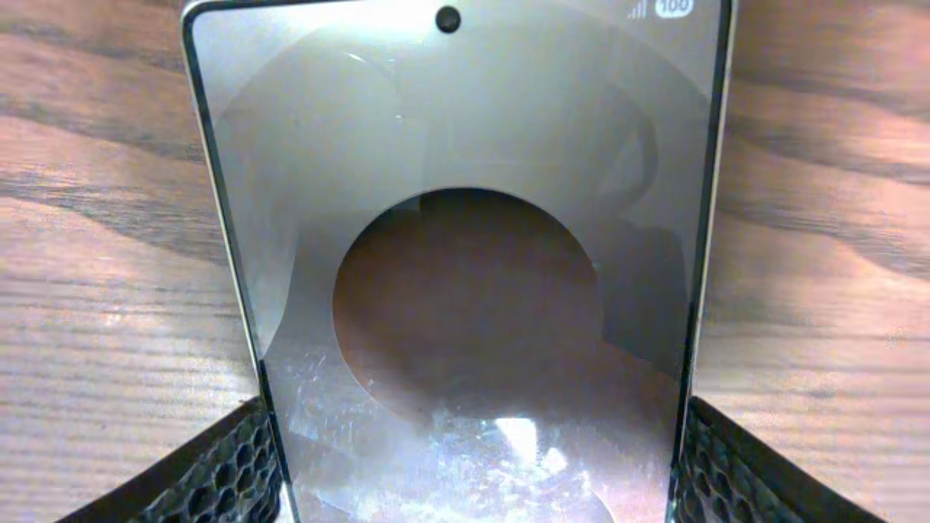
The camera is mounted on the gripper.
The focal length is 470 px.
Please say distance from gripper finger tip until the phone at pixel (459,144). Use millimetres. Roughly is fine.
57 mm.
